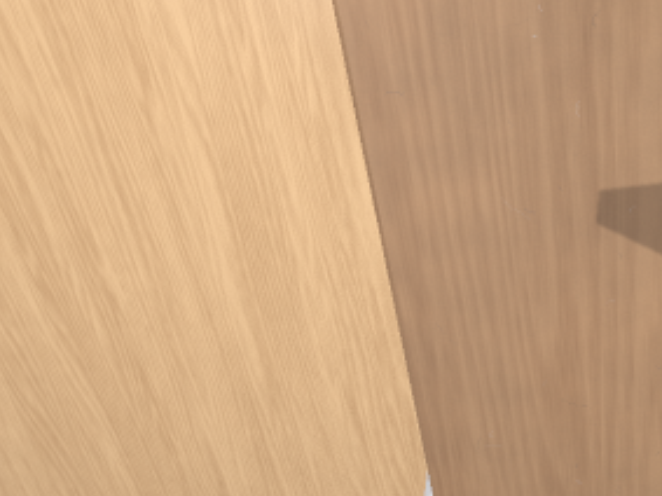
So how far away from us is point 295,426 in this picture in mm? Format: JSON Answer: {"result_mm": 1313}
How far into the scene is point 230,169, counting from the camera in mm? Format: JSON Answer: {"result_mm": 1118}
Tell me the distance from the camera to point 104,38. (Unit: mm) Format: JSON Answer: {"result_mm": 1069}
